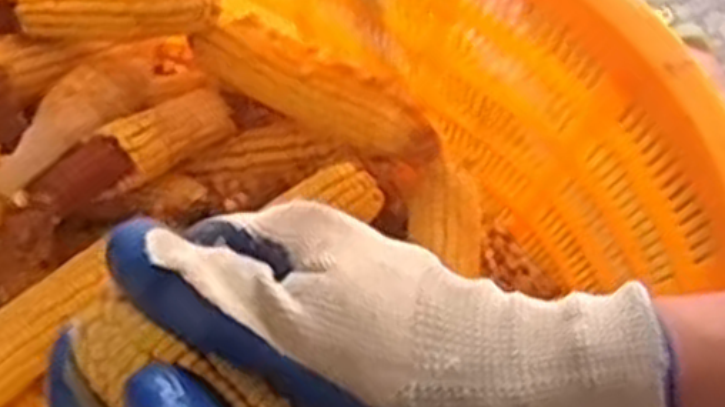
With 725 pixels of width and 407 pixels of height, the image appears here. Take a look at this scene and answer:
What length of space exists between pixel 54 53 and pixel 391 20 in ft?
0.803

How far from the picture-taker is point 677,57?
49.7cm

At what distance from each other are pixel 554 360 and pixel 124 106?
0.522m

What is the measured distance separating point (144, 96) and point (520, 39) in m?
0.311

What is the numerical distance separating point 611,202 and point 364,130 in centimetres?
17.9

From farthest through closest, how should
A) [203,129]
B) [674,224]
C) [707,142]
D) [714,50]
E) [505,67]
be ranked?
1. [714,50]
2. [203,129]
3. [505,67]
4. [674,224]
5. [707,142]

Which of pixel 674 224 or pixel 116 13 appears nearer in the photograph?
pixel 674 224

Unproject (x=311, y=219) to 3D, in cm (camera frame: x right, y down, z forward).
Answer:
(-1.4, 0.4, 31.9)

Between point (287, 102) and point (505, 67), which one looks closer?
point (505, 67)

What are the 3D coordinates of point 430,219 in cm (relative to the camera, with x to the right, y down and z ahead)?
(4.4, 1.0, 70.1)

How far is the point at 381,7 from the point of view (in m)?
0.653

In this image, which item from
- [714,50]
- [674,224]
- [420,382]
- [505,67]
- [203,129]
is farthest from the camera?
[714,50]

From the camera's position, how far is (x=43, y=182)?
693mm

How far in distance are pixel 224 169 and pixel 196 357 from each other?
450 mm

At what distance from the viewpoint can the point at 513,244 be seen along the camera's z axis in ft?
2.537

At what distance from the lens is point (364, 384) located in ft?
0.954

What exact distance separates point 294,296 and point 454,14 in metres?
0.337

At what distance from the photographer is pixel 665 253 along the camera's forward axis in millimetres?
564

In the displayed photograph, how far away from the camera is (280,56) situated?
74.9 centimetres

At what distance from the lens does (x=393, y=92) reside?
72.4 cm

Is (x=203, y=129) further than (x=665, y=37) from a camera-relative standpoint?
Yes

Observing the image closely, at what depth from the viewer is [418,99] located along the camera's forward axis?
0.719m

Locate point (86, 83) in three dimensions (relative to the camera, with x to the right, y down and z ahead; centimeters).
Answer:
(-17.7, -7.8, 72.8)
